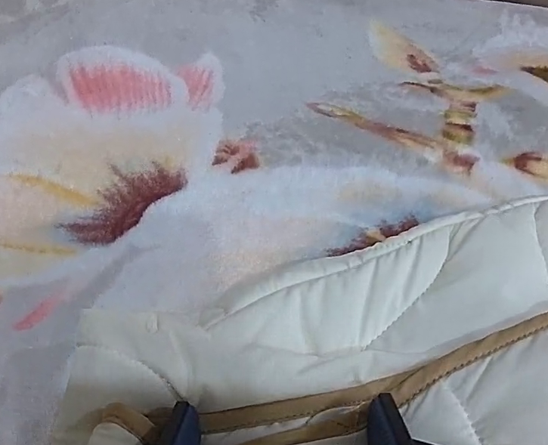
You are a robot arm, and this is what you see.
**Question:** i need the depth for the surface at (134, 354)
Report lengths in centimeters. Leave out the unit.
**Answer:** 13.6

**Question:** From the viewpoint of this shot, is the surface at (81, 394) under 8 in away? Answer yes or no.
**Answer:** Yes.

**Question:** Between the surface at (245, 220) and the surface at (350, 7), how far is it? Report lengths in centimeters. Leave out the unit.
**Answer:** 23.4

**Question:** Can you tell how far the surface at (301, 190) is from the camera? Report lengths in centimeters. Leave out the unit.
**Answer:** 19.8

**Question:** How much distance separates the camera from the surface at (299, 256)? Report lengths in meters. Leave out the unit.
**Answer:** 0.177

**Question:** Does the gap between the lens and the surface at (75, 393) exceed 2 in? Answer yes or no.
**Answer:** Yes.

